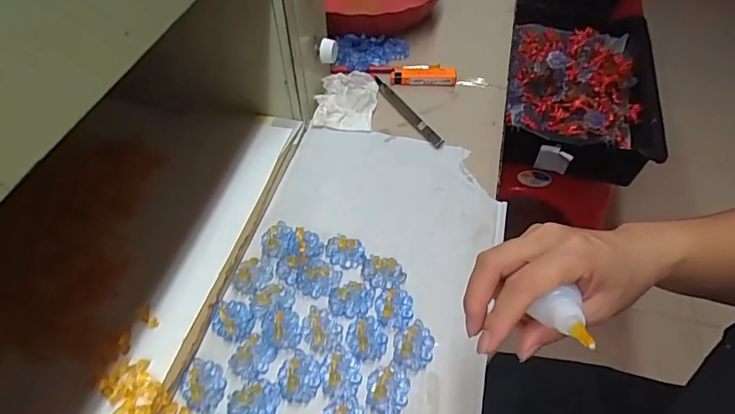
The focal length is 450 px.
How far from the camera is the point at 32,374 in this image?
0.33 meters

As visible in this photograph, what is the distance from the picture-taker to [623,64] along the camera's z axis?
2.819ft

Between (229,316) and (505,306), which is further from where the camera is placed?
(229,316)

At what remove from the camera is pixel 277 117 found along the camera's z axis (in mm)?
494

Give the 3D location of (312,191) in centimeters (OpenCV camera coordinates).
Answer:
(-5.7, -1.7, 47.4)

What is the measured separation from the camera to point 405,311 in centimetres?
37.2

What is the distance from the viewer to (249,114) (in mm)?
500

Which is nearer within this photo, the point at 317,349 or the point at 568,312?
the point at 568,312

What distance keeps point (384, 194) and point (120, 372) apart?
0.895 ft

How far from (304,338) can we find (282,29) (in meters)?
0.28

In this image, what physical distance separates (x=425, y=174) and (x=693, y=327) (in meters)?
0.31

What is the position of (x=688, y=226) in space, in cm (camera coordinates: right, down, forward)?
(21.6, 1.3, 30.4)

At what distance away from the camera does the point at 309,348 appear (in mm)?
354

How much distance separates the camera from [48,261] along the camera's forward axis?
37.4cm

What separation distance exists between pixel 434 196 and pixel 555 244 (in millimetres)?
203

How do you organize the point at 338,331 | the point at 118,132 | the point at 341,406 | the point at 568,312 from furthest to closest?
the point at 118,132, the point at 338,331, the point at 341,406, the point at 568,312

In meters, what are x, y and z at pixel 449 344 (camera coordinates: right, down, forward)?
(0.064, 0.108, 0.355)

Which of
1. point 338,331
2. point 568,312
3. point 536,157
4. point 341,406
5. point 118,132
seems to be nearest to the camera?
point 568,312

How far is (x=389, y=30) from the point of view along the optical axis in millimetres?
608

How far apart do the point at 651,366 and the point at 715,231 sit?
247 millimetres

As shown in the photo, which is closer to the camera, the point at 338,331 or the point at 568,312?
the point at 568,312

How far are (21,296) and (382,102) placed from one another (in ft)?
1.30

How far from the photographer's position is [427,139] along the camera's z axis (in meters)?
0.50
